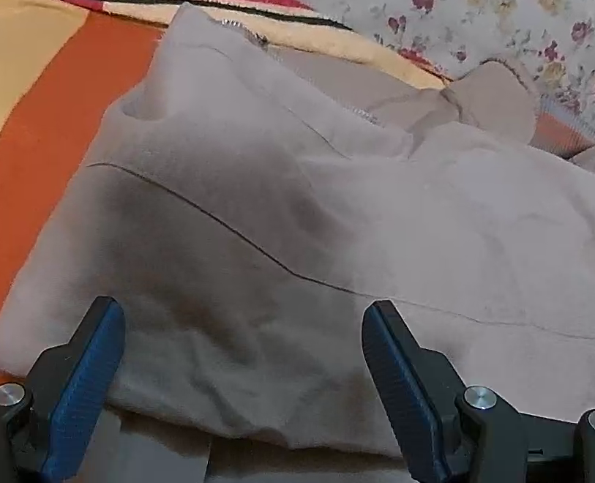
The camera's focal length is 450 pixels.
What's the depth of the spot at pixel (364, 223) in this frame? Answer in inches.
6.9 in
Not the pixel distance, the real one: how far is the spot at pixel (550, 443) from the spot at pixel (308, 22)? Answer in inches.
11.0 in
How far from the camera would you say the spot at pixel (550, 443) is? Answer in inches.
2.8 in
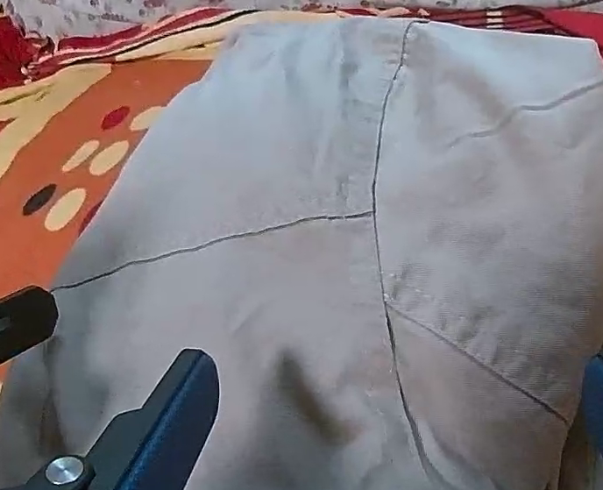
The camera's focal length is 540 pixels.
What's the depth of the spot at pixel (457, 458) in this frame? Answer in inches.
4.8 in
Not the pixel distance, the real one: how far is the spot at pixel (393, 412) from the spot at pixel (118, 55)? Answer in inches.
20.5 in
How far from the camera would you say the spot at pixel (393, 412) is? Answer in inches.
5.2 in
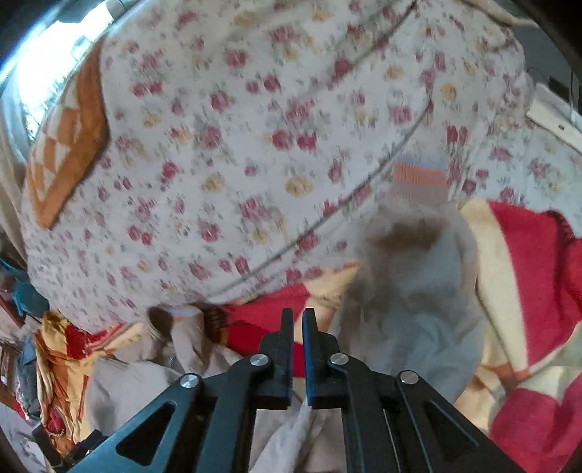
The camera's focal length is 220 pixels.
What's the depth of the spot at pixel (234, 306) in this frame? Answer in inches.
11.6 in
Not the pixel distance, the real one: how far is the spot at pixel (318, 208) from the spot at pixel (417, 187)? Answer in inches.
4.5 in
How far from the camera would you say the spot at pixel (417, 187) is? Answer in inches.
8.4 in
